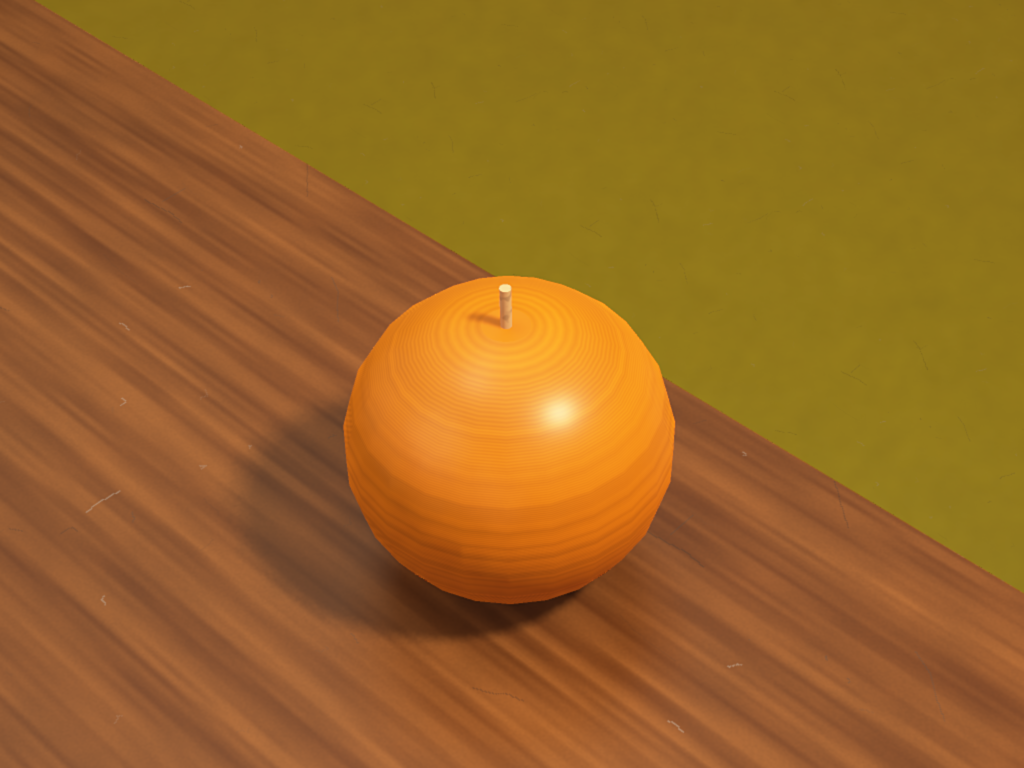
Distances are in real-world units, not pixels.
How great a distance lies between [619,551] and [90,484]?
0.14 metres

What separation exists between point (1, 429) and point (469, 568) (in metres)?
0.15

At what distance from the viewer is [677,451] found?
1.440ft

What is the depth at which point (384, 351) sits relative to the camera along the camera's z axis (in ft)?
1.25

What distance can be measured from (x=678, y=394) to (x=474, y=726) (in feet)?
0.37

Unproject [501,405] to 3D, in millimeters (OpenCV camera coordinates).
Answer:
(-2, 4, 361)

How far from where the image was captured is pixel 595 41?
2060 mm

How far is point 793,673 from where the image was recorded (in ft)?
1.28

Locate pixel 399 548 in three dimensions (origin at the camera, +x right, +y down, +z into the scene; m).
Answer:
(-0.024, 0.035, 0.379)

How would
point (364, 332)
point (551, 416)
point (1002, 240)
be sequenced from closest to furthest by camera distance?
point (551, 416) < point (364, 332) < point (1002, 240)

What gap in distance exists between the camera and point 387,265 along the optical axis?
49.3 centimetres

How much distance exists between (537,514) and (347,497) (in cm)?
8.1

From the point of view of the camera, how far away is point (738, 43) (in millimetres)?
2051

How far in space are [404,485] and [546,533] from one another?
1.22 inches

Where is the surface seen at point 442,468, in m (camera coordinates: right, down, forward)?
(-0.014, 0.017, 0.362)

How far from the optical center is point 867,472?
1.55m

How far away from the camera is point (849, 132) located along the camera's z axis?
1921 mm

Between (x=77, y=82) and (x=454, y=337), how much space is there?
0.24 meters

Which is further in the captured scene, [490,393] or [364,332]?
[364,332]

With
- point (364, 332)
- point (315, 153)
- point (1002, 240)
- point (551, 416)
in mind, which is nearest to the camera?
point (551, 416)

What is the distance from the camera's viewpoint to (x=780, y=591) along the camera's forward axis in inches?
15.98

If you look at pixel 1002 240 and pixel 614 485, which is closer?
pixel 614 485
